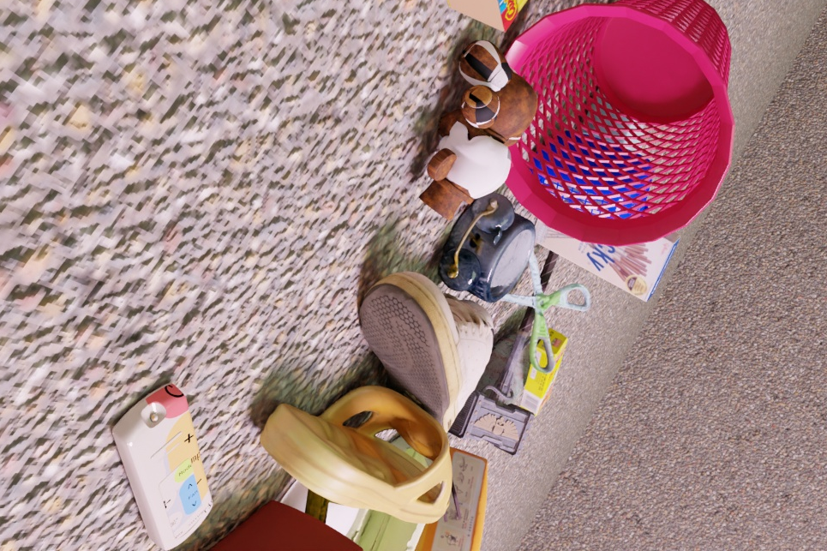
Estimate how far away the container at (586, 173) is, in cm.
76.9
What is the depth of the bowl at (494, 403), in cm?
101.2
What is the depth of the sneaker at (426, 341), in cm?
64.1
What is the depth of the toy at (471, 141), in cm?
54.1
